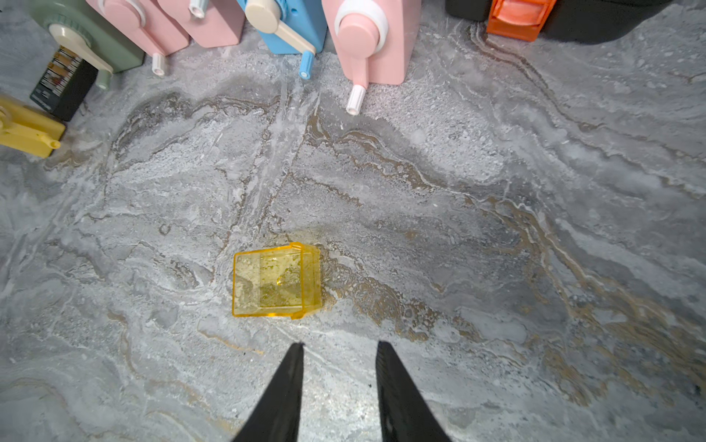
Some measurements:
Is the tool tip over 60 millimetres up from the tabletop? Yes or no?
Yes
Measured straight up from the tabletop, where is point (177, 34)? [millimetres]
17 millimetres
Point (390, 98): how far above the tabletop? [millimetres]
0 millimetres
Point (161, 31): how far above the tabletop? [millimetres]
26 millimetres
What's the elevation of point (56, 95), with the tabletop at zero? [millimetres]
19 millimetres
